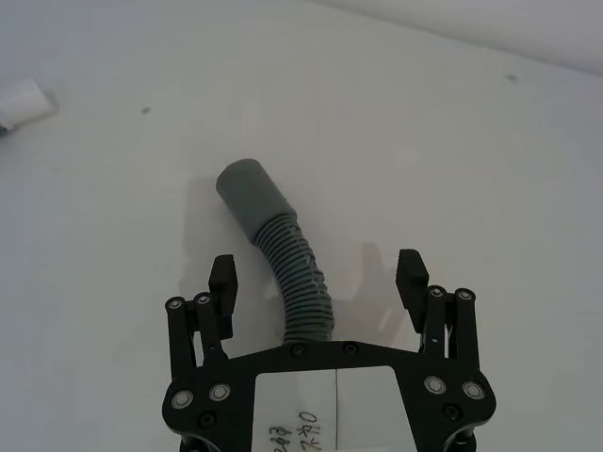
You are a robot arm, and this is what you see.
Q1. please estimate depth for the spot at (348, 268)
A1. 184 mm

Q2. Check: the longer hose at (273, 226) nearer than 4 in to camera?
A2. No

